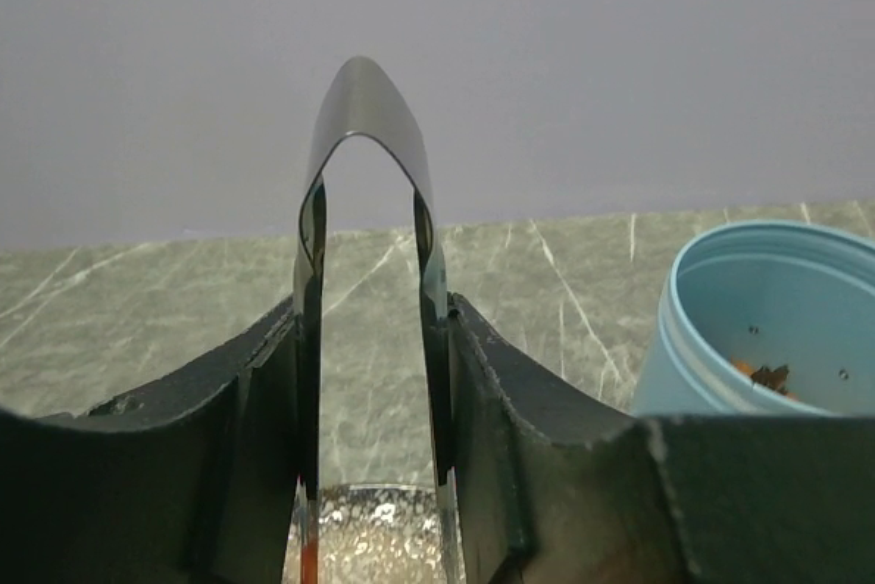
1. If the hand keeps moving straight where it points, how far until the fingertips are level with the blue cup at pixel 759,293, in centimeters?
7.7cm.
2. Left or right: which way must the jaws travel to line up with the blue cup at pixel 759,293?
Right.
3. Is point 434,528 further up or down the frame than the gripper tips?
Down.
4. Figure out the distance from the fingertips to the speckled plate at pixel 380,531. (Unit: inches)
8.1in.
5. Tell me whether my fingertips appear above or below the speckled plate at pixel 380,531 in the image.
Above.
